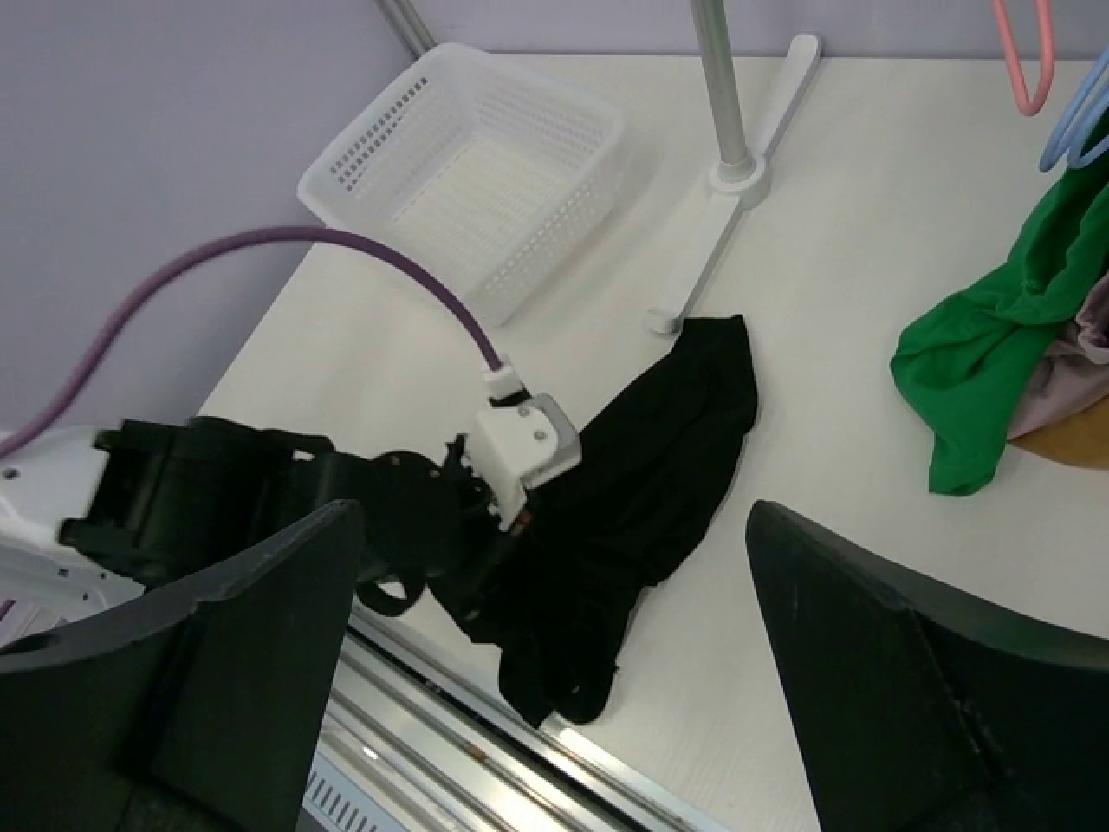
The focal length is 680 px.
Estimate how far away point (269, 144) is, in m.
0.865
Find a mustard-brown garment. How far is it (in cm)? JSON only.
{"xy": [1076, 441], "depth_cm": 45.1}
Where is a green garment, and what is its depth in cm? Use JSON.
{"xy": [964, 363], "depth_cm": 47.8}
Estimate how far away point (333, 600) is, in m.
0.129
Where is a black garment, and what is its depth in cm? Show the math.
Pixel: (617, 520)
Edge pixels: (501, 662), (756, 404)
Size in the image = √((756 - 501)² + (662 - 404)²) = 363 px
Real size ≈ 28.2 cm
Distance from the camera = focal length × real size / size in the image = 680 × 28.2 / 363 = 52.8 cm
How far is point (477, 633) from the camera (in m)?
0.526
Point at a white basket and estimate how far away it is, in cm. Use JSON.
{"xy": [479, 165], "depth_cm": 83.5}
